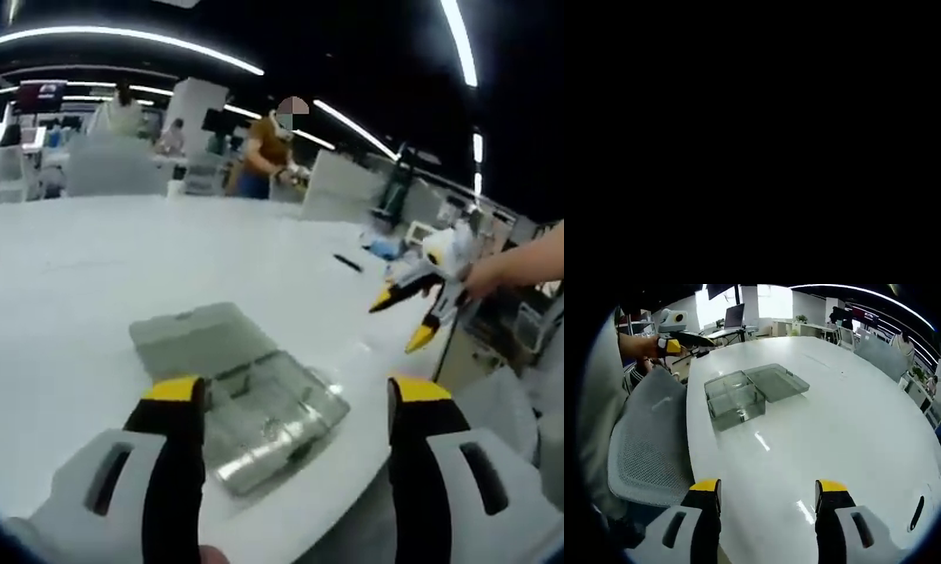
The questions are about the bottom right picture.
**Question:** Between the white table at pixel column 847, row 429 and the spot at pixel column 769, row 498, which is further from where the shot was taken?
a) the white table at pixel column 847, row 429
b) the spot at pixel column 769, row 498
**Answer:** a

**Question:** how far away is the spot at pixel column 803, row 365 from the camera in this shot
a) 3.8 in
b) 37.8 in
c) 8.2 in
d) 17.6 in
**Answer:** d

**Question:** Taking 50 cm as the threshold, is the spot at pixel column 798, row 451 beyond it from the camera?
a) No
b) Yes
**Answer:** a

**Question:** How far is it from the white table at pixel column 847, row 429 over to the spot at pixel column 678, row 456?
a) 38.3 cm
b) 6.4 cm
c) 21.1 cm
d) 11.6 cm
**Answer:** a

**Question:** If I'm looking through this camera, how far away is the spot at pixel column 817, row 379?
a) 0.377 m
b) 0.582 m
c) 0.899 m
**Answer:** a

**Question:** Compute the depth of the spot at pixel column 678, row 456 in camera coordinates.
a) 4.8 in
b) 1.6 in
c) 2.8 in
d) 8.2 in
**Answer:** d

